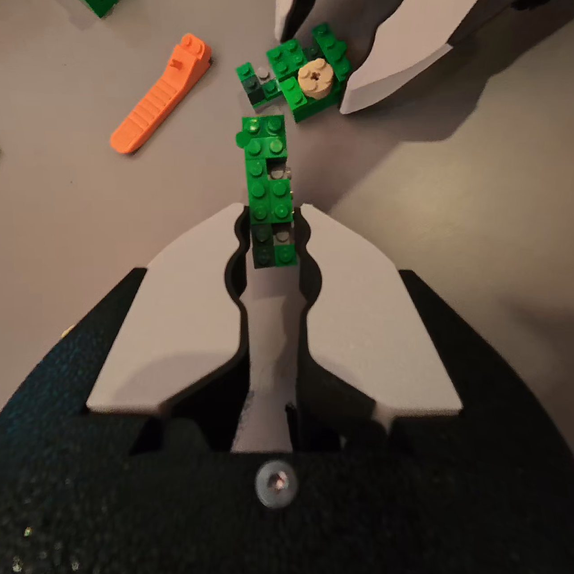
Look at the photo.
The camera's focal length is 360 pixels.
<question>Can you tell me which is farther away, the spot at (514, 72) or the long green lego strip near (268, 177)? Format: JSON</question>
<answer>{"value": "spot at (514, 72)"}</answer>
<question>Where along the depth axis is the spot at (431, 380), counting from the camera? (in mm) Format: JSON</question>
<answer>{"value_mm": 72}</answer>
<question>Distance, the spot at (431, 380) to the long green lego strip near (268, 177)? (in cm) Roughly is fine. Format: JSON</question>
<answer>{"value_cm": 9}</answer>
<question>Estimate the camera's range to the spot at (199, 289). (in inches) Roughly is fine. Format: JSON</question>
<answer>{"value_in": 3}</answer>
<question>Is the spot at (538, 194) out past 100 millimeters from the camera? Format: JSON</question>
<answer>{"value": true}</answer>
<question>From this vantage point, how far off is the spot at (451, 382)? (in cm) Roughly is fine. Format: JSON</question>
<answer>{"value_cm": 7}</answer>
